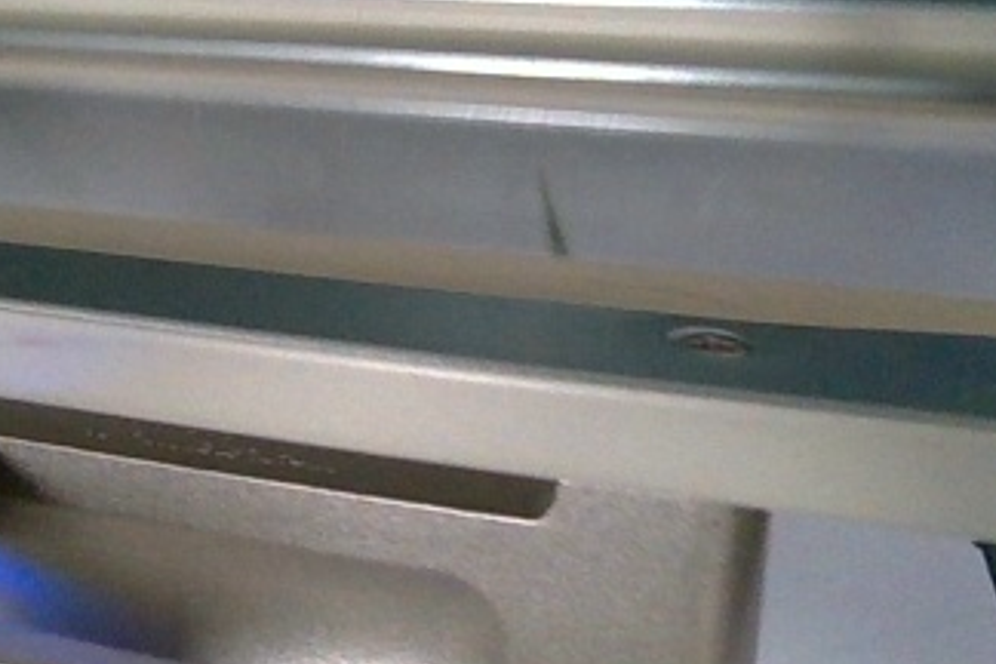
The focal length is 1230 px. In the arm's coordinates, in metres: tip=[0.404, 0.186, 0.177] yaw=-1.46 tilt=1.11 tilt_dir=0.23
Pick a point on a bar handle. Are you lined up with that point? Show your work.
Bar handle: pixel (142, 576)
Where the gripper would land if lowered straight down: (451, 476)
Error right in the image ≈ -0.024 m
Error up in the image ≈ -0.008 m
Image right, in the arm's axes = (cos(yaw), sin(yaw)) = (cos(-1.46), sin(-1.46)) = (0.111, -0.994)
Image up, in the arm's axes = (-sin(yaw), cos(yaw)) = (0.994, 0.111)
Move = error right × image right + error up × image up = -0.024 × (0.111, -0.994) + (-0.008) × (0.994, 0.111) = (-0.011, 0.023) m
New position = tip + move = (0.404, 0.186) + (-0.011, 0.023) = (0.393, 0.209) m
Distance to move = √((-0.011)² + 0.023²) = 0.025 m
Lined up (within 0.02 m)? 0.025 ≥ 0.02, so no
